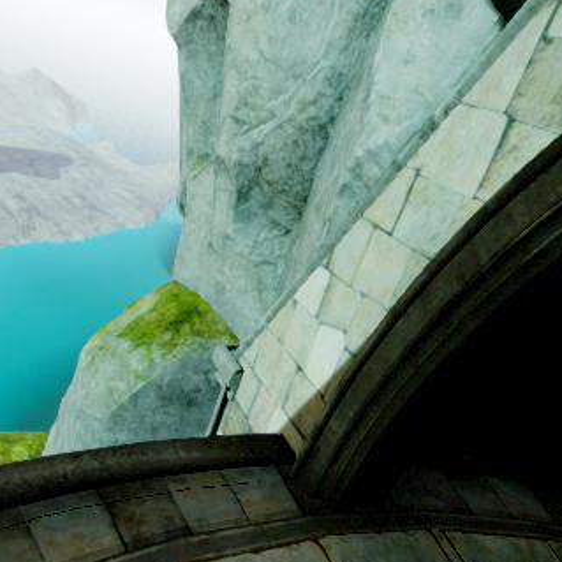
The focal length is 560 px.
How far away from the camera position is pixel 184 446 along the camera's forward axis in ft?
12.7

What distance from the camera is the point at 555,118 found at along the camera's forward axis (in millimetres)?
2789

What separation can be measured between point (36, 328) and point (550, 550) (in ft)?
118

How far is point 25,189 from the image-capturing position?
47173 millimetres

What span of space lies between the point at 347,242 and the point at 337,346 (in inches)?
28.8

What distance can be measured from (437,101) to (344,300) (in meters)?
1.38

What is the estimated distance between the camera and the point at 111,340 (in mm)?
5984

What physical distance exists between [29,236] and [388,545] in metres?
45.7

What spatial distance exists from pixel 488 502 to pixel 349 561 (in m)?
1.70

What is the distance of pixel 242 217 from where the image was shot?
19.1 feet

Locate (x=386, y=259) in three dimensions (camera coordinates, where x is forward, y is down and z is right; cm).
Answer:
(365, -12, 67)

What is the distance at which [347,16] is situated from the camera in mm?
4394

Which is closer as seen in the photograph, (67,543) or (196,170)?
(67,543)

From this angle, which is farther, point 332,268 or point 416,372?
point 332,268

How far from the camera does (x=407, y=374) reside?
3401 mm

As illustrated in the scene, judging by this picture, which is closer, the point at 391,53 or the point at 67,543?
the point at 67,543

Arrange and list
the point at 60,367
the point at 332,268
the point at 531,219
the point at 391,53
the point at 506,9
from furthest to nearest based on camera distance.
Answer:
the point at 60,367 → the point at 332,268 → the point at 391,53 → the point at 506,9 → the point at 531,219

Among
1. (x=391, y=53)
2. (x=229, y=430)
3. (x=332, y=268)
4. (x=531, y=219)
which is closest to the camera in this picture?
(x=531, y=219)

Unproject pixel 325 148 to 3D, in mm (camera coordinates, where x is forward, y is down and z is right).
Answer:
(4921, -1105, 365)

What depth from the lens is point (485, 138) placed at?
3118mm

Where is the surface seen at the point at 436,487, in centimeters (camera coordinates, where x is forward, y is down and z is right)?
(459, 170, 127)

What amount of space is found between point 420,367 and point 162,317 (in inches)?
138

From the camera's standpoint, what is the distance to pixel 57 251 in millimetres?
45267
